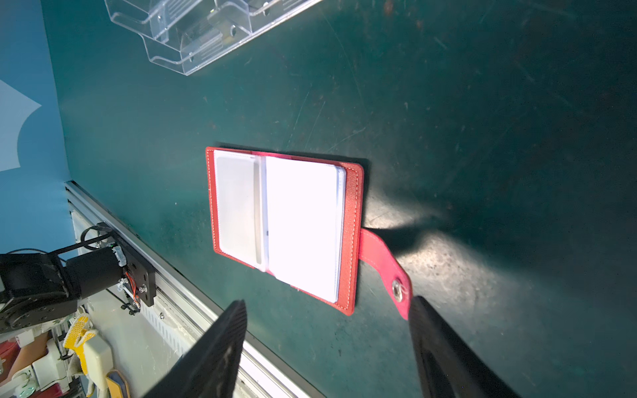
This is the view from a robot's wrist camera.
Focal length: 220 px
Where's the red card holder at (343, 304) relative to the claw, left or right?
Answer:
Going by the photo, right.
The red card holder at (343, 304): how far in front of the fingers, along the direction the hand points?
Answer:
51 mm along the approach axis.
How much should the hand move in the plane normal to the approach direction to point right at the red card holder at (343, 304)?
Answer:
It's 19 mm right and 56 mm down in the gripper's frame.
